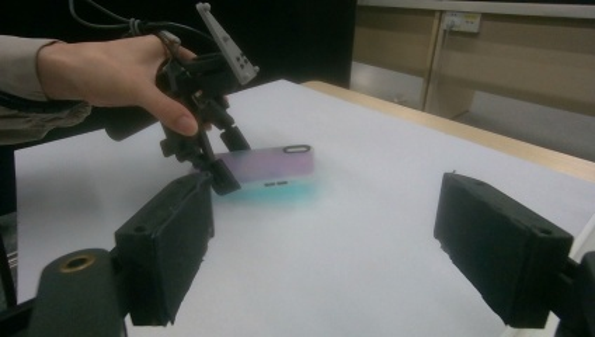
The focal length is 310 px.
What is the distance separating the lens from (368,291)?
231mm

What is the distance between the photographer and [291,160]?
1.074 ft

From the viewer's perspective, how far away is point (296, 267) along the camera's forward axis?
25.3 cm

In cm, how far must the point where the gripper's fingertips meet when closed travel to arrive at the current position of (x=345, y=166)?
27.7

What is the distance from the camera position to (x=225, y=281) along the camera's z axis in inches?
9.64

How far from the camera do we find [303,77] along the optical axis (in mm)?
1547

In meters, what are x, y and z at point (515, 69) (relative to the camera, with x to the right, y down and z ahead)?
(0.991, -0.451, 1.376)

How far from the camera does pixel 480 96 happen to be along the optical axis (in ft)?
7.40

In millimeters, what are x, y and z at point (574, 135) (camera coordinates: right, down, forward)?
(1630, -196, 1783)

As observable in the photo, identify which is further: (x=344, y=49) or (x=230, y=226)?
(x=344, y=49)

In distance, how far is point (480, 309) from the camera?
0.21m

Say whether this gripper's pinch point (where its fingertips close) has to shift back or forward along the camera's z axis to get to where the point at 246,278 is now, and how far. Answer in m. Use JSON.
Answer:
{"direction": "forward", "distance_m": 0.133}

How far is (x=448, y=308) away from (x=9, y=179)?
0.98 m

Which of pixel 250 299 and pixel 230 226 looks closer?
pixel 250 299

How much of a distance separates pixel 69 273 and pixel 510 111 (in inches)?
99.73

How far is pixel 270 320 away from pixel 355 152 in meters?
0.26

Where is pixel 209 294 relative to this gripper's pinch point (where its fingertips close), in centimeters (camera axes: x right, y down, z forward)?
(-7.7, 9.1, 12.3)

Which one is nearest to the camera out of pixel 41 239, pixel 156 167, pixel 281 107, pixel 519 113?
pixel 41 239

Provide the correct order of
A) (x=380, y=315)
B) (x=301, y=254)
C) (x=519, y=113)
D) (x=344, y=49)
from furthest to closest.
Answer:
(x=519, y=113) > (x=344, y=49) > (x=301, y=254) > (x=380, y=315)

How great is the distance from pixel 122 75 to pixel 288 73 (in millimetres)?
1266

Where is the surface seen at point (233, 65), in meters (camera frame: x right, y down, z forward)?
(-0.058, -0.094, 0.276)

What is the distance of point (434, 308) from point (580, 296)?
17.7cm

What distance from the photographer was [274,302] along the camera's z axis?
227 millimetres

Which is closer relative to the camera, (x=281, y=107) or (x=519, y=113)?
(x=281, y=107)

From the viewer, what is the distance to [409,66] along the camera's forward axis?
1753 mm

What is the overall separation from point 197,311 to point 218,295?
0.059ft

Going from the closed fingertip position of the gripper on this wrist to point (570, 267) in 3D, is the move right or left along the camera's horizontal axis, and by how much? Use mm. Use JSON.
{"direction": "right", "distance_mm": 52}
